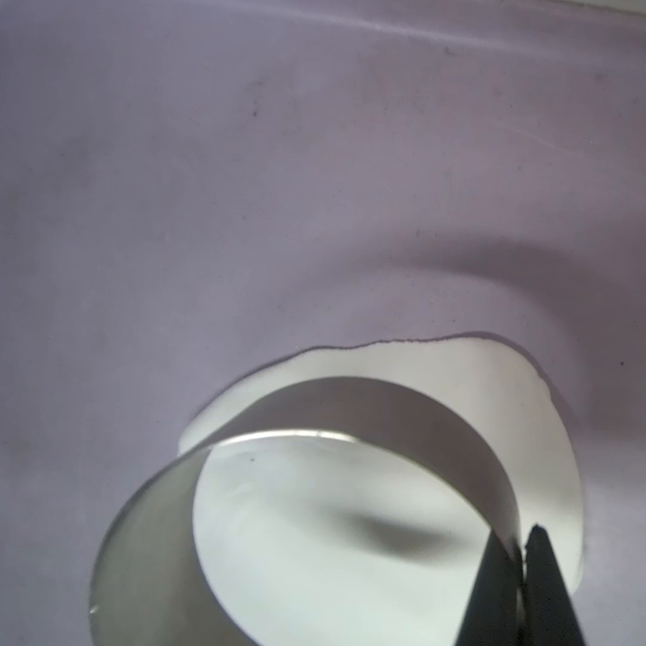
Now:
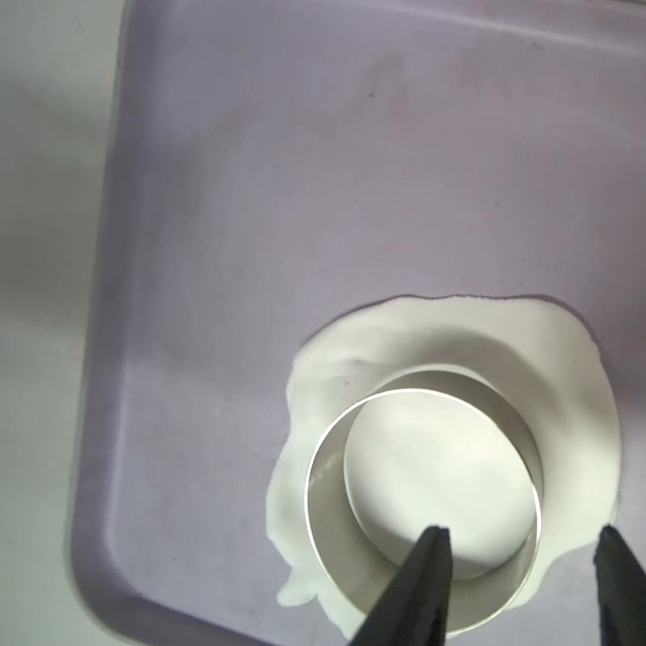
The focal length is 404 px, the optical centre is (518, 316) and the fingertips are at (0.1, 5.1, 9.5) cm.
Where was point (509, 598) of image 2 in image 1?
out of view
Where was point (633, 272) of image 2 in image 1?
[577, 298]
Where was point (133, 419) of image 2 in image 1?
out of view
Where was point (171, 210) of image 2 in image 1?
out of view
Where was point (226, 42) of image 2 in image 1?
[57, 55]
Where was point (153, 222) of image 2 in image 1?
out of view
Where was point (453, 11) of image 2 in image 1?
[347, 14]
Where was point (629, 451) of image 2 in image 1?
[590, 495]
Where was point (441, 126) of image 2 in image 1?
[343, 147]
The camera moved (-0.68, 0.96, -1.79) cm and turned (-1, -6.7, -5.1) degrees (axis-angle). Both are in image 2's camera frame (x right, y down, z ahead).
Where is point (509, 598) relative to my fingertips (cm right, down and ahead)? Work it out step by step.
In image 1: out of view, so can't triangulate
Depth ≈ 14.1 cm
Right of the camera ≈ -0.3 cm
Down from the camera ≈ 9.2 cm
From the fingertips = (right, down, depth) − fingertips = (-0.3, 9.2, 14.1) − (0.1, 5.1, 9.5) = (-0.4, 4.1, 4.6) cm
Between the fingers? no
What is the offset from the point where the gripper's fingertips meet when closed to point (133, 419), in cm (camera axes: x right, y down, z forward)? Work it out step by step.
In image 1: out of view, so can't triangulate
Depth ≈ 17.4 cm
Right of the camera ≈ -16.7 cm
Down from the camera ≈ 4.1 cm
From the fingertips = (right, down, depth) − fingertips = (-16.7, 4.1, 17.4) − (0.1, 5.1, 9.5) = (-16.8, -1.0, 7.9) cm
Between the fingers? no
